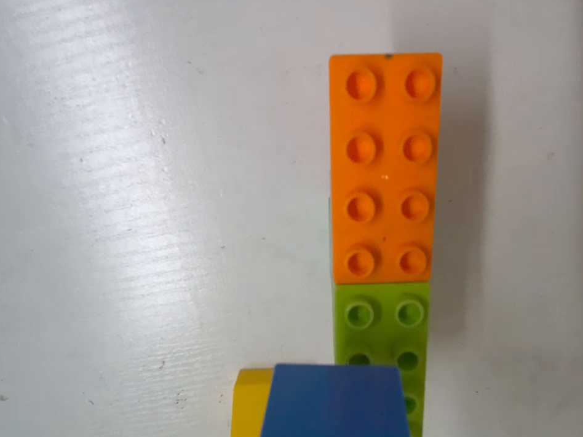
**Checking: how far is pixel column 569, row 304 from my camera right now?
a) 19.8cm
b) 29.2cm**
a) 19.8cm

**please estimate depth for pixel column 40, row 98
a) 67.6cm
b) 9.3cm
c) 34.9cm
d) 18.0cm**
d) 18.0cm

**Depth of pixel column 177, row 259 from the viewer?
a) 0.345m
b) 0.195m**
b) 0.195m

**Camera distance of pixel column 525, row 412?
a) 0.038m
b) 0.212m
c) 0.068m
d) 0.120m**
b) 0.212m

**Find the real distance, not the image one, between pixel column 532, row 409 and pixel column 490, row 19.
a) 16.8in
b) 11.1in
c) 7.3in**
c) 7.3in

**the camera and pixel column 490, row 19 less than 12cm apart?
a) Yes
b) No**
b) No

